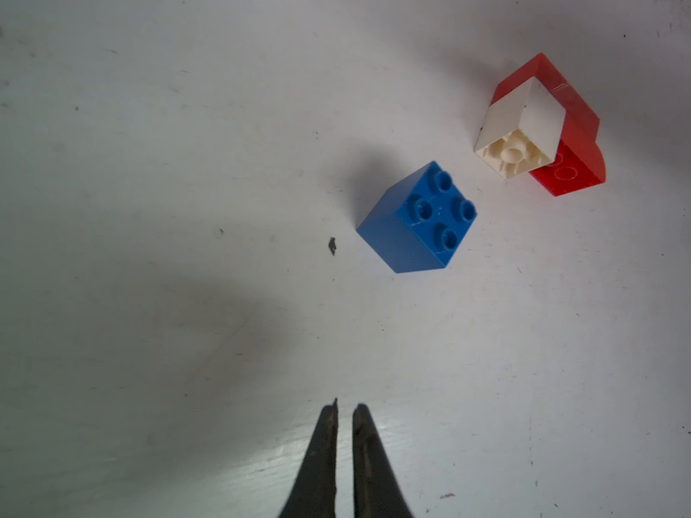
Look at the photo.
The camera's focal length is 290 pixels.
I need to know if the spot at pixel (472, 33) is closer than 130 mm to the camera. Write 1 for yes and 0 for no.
0
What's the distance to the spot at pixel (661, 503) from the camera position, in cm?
About 23.2 cm.
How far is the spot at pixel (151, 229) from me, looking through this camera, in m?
0.117 m from the camera.
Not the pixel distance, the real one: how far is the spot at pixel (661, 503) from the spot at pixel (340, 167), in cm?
It's about 35.2 cm.
